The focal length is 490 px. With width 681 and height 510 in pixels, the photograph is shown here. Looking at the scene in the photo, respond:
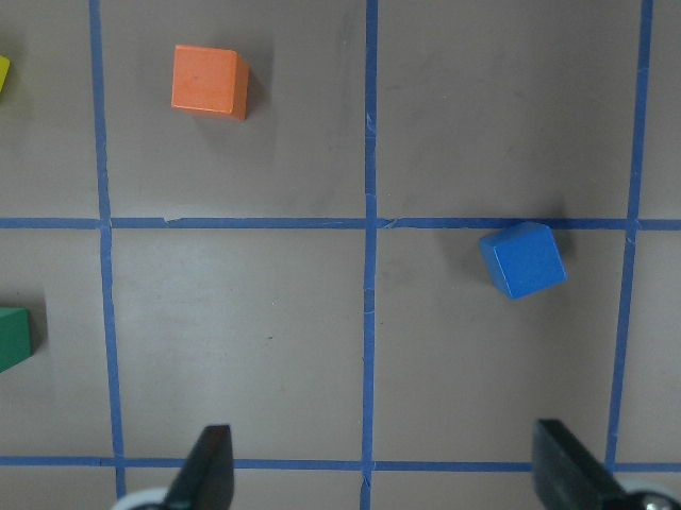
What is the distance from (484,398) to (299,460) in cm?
19.0

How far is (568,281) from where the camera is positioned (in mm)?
456

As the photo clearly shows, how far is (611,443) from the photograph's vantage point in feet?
1.56

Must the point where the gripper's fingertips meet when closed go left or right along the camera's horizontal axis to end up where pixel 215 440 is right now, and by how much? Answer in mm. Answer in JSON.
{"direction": "left", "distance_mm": 46}

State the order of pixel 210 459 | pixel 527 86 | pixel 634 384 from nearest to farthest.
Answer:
pixel 210 459
pixel 527 86
pixel 634 384

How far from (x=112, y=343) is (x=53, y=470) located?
0.15 m

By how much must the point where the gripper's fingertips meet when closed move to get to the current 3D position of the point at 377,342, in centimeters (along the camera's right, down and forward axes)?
(2.1, 2.5, 30.8)

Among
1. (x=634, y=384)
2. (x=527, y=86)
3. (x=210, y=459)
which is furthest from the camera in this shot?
(x=634, y=384)

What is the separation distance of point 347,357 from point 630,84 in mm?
352

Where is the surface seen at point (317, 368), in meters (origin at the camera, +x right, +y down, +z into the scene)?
(-0.024, 0.108, 0.472)

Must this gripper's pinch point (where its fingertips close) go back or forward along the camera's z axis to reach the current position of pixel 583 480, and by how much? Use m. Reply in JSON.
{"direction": "back", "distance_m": 0.047}

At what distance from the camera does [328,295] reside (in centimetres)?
46.3

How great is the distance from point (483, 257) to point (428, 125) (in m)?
0.13

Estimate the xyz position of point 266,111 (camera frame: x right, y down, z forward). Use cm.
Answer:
(-6.8, -12.9, 44.1)

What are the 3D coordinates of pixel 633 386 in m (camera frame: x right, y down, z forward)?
(0.276, 0.125, 0.468)

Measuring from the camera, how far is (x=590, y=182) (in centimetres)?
44.4

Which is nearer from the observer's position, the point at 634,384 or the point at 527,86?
the point at 527,86

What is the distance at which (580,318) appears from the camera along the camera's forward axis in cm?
46.1

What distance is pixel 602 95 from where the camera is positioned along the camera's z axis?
0.43 meters

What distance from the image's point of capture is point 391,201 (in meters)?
0.45

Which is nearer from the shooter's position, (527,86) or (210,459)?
(210,459)

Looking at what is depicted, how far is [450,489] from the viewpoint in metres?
0.49

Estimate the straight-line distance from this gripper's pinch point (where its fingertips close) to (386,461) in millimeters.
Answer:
356

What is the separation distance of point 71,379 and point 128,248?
0.14 meters

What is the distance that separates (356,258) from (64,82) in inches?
12.07

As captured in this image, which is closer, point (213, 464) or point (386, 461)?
point (213, 464)

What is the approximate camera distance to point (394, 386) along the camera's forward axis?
0.47 metres
